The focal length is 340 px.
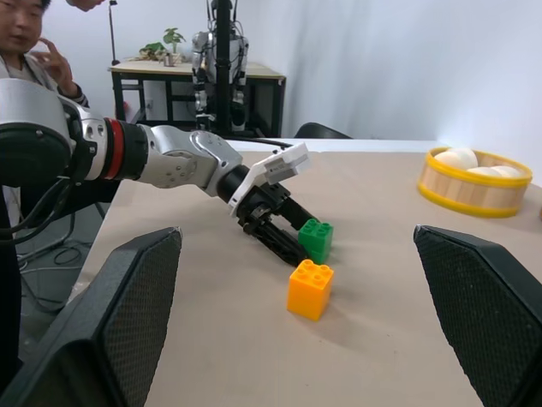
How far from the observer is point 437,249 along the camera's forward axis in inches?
3.57

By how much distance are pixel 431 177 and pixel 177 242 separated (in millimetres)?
560

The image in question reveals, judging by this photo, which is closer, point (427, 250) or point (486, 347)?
point (486, 347)

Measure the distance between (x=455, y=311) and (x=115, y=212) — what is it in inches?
17.10

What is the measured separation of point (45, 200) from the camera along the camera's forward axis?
12.17 inches

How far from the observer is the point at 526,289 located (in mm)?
64

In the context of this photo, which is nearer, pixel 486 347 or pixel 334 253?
pixel 486 347

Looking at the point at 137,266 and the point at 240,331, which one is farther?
the point at 240,331

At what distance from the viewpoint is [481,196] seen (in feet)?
1.713

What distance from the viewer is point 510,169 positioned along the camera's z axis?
55.4cm

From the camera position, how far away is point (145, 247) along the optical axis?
0.075m

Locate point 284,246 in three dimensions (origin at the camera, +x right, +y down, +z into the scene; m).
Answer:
(0.015, 0.045, 0.357)

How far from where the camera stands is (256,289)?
12.86 inches

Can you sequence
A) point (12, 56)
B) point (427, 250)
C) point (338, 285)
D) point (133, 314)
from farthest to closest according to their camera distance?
1. point (12, 56)
2. point (338, 285)
3. point (427, 250)
4. point (133, 314)

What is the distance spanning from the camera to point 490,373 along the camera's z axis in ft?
0.231

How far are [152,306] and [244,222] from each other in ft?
0.970

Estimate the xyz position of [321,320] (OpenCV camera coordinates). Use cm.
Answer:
(4.4, 10.1, 29.6)

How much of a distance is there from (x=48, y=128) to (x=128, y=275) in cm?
23.4

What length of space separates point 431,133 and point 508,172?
455 mm

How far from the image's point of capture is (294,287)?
28.7cm

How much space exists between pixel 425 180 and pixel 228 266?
0.399 meters

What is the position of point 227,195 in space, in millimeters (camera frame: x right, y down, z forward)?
(-49, -9, 387)

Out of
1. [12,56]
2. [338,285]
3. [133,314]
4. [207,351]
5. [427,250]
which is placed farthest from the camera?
[12,56]
